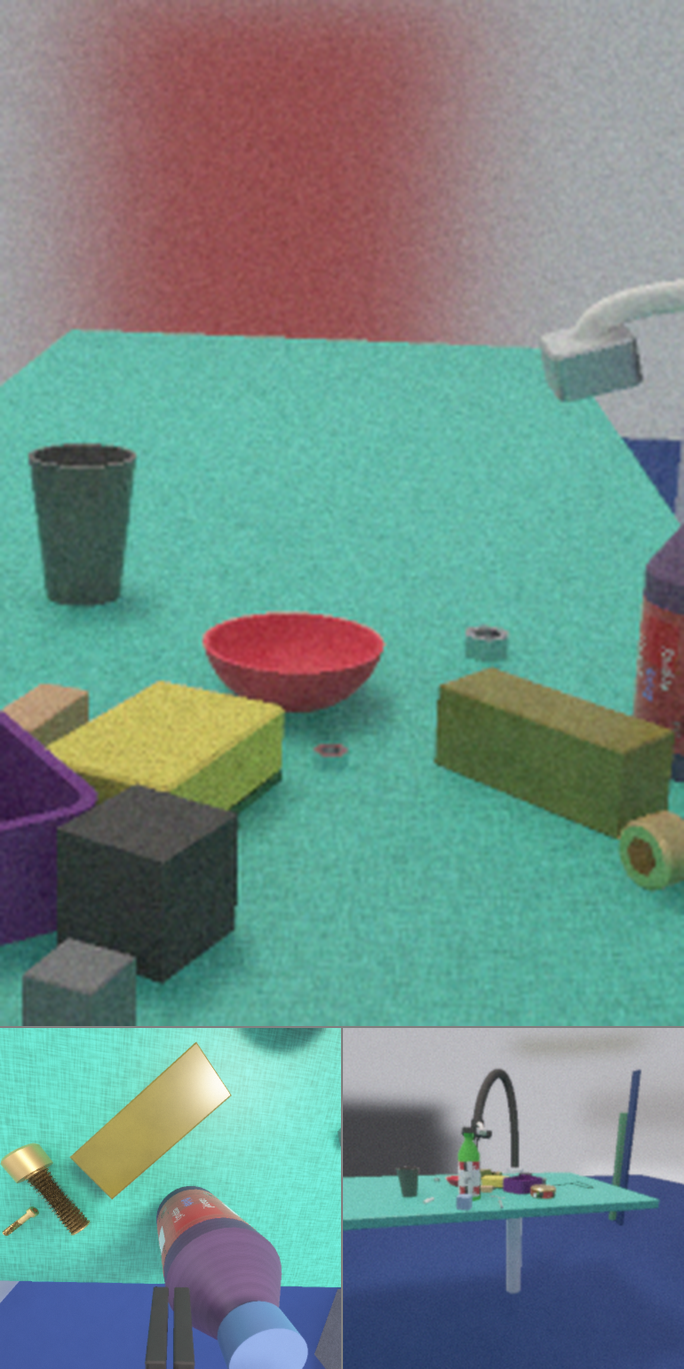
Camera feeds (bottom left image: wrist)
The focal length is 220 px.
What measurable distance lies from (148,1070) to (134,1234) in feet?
0.48

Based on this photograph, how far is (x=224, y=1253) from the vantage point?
10.3 cm

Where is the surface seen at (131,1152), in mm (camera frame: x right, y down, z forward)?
(-27, -33, 152)

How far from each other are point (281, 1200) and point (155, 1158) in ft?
0.48

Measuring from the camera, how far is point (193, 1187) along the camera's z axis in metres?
0.20

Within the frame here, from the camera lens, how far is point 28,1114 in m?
0.18

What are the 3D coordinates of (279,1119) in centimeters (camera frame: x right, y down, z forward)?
(10.1, -7.4, 20.2)

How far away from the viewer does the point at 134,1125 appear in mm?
148

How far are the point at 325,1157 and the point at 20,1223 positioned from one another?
0.30 metres

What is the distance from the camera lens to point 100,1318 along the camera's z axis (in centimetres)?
112.0

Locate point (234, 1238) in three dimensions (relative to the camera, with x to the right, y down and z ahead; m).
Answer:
(0.032, 0.020, 0.108)

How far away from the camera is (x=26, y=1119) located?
0.586ft

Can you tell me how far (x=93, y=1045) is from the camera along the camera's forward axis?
0.558 ft

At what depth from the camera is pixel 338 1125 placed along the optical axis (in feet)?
0.69

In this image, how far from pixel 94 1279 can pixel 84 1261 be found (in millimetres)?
23

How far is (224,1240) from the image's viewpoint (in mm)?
107

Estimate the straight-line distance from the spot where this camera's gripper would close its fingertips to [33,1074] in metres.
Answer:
0.19

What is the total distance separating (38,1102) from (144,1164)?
0.10 metres

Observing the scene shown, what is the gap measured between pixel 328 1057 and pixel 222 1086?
0.409 ft
